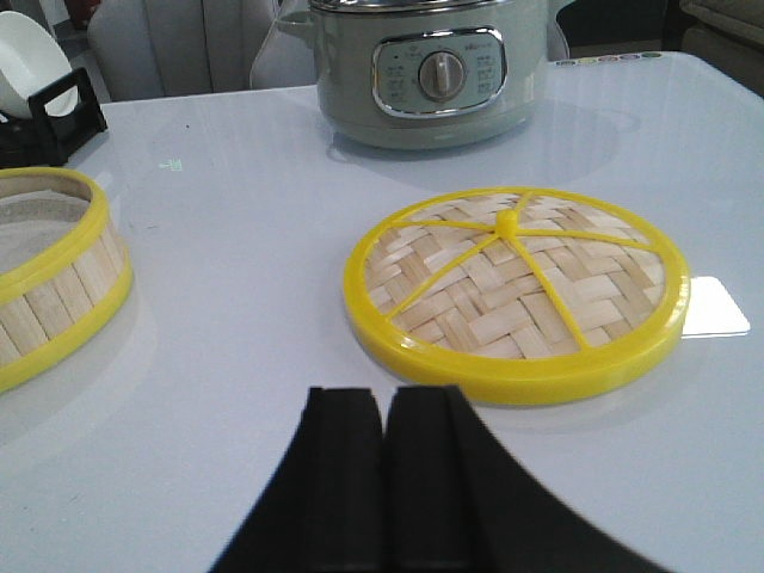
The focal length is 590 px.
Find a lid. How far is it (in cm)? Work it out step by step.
Position in the image: (521, 295)
Endpoints: (345, 295), (688, 295)
Size in the image = 688 - 345 = 343 px
True size: about 20.5 cm
Distance = focal length * true size / size in the image = 590 * 20.5 / 343 = 35.3 cm
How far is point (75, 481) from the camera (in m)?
0.302
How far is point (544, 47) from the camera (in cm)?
59.1
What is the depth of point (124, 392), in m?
0.354
